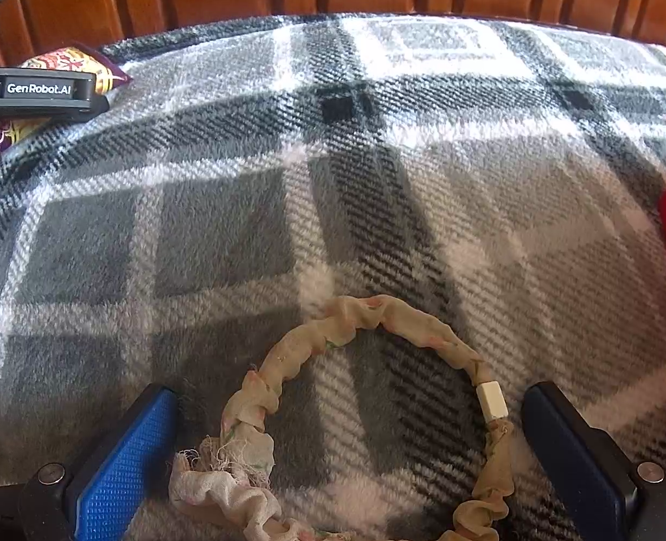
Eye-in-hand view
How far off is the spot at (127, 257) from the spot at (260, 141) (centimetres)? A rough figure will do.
7 cm
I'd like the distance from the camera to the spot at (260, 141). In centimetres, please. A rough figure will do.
15 cm
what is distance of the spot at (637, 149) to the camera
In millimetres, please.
146 mm
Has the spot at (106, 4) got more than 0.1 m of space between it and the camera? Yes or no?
Yes
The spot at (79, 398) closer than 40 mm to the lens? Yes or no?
No
